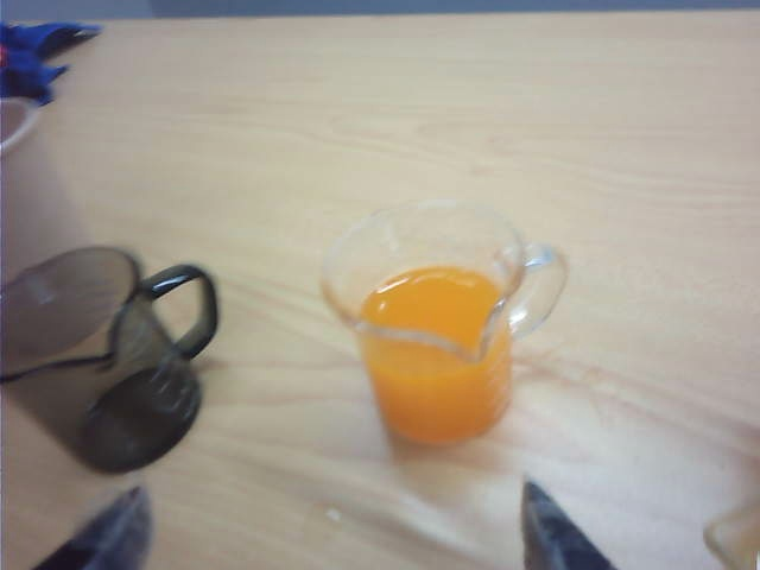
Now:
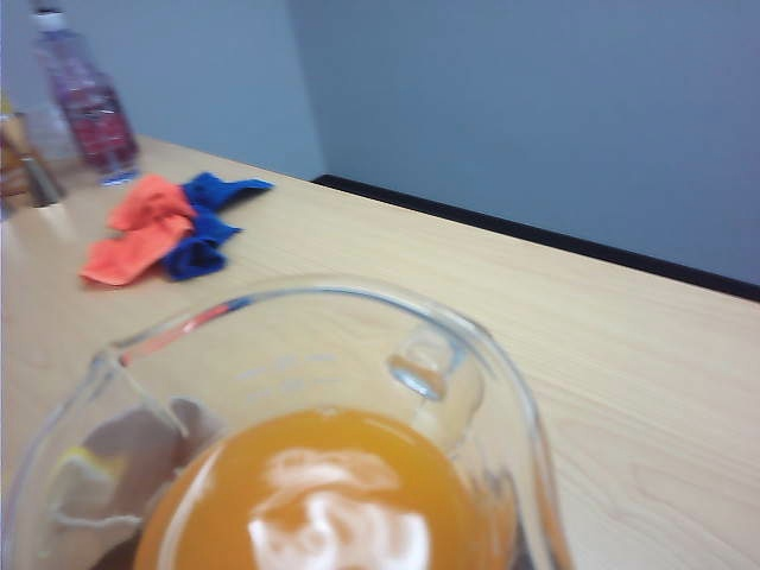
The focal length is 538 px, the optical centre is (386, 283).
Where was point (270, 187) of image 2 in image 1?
[95, 30]
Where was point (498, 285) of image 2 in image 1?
[352, 52]
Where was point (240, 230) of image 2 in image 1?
[65, 69]
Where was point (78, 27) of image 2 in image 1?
out of view
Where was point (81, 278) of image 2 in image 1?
out of view
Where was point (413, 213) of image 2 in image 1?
[259, 19]
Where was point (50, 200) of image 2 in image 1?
out of view
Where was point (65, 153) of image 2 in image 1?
out of view
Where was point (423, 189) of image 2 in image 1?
hidden
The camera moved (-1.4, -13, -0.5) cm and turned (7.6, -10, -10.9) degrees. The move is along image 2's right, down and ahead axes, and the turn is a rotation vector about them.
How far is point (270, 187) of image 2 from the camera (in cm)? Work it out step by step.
Match in image 1: (95, 30)
Lens distortion: small
Without the rotation = (95, 30) rotated by (-7.6, 10, 10.9) degrees = (258, 90)
Disparity in y = 90 - 187 = -97 px
Pixels from centre = 90 - 283 = -193 px
Depth = (focal length × move down - pixels from centre × move ahead) / disparity = (538 × (-13) - (-193) × (-0.5)) / (-97) = (-6994 - 96.5) / (-97) = -7090.5 / (-97) = 73.1 cm
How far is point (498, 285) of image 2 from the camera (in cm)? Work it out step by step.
Match in image 1: (352, 52)
Lens distortion: small
Without the rotation = (352, 52) rotated by (-7.6, 10, 10.9) degrees = (481, 137)
Disparity in y = 137 - 285 = -148 px
Pixels from centre = 137 - 283 = -146 px
Depth = (focal length × move down - pixels from centre × move ahead) / disparity = (538 × (-13) - (-146) × (-0.5)) / (-148) = (-6994 - 73) / (-148) = -7067 / (-148) = 47.8 cm
